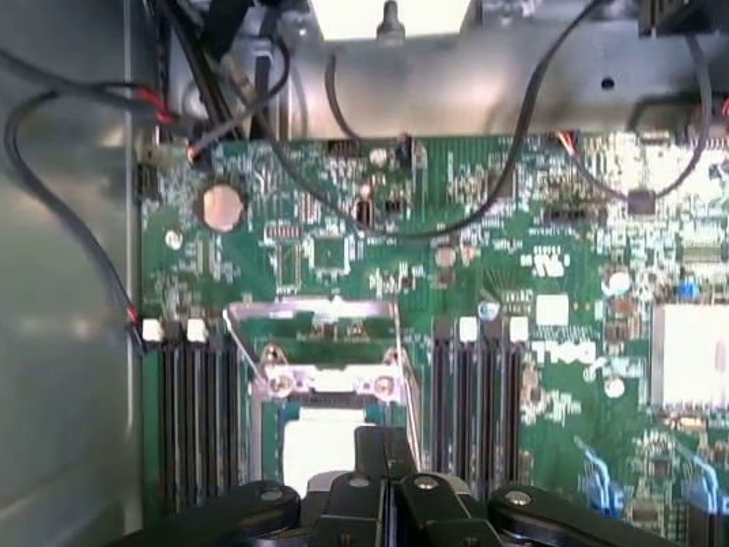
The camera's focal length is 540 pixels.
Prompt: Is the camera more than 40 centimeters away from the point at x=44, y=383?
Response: No

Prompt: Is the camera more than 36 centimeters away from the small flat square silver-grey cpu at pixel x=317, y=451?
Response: No

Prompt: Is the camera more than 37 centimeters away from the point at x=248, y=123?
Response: No

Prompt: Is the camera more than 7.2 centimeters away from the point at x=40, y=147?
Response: Yes

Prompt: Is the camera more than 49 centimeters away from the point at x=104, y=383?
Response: No

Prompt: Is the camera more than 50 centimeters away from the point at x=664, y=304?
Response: No

